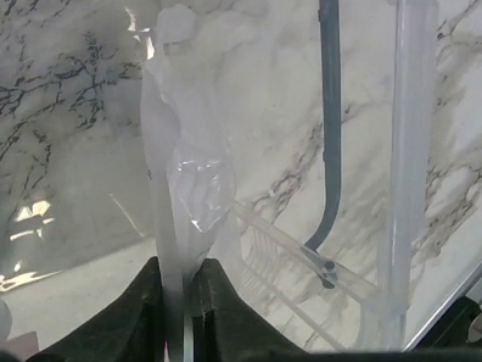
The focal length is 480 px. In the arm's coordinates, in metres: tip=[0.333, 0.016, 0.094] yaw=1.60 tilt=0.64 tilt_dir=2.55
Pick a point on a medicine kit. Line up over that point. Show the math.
Medicine kit: at (32, 96)
Where the gripper would land: (115, 190)
Offset right in the image ≈ -0.032 m
Offset up in the image ≈ 0.044 m
Image right, in the arm's axes = (cos(yaw), sin(yaw)) = (cos(1.60), sin(1.60)) = (-0.029, 1.000)
Image up, in the arm's axes = (-sin(yaw), cos(yaw)) = (-1.000, -0.029)
Move = offset right × image right + offset up × image up = -0.032 × (-0.029, 1.000) + 0.044 × (-1.000, -0.029) = (-0.043, -0.033) m
Goal = tip + move = (0.333, 0.016) + (-0.043, -0.033) = (0.290, -0.017) m
Distance to move = √((-0.043)² + (-0.033)²) = 0.054 m
Lined up to begin with (within 0.02 m)? 0.054 ≥ 0.02, so no
